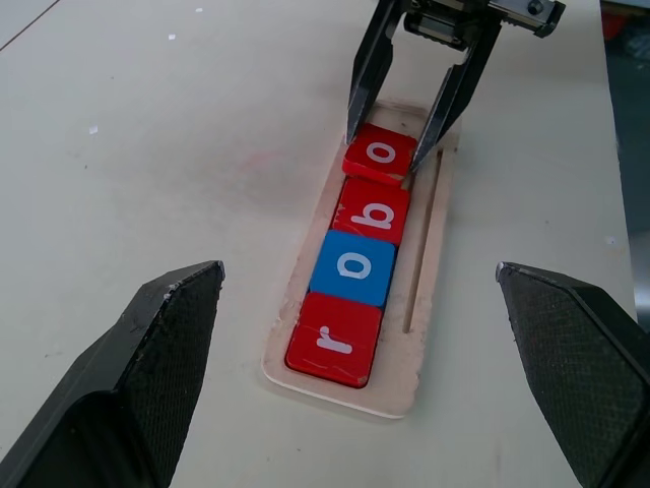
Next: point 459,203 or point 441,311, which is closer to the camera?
point 441,311
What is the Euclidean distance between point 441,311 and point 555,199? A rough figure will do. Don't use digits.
four inches
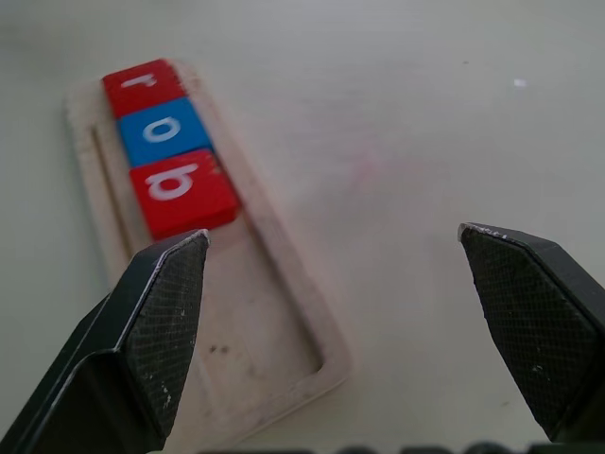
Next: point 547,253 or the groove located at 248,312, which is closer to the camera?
point 547,253
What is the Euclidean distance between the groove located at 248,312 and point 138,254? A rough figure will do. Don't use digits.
two inches
